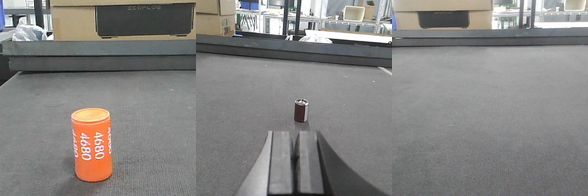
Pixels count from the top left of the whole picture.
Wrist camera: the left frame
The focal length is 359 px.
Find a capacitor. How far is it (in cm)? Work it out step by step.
Location: (91, 145)
Endpoints: (90, 108), (93, 181)
Span in the image = √((93 - 90)² + (181 - 108)²) = 73 px
Real span ≈ 8.8 cm
Depth = focal length · real span / span in the image = 359 · 8.8 / 73 = 43.3 cm
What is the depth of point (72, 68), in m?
0.931
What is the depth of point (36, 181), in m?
0.438
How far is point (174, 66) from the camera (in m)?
0.908
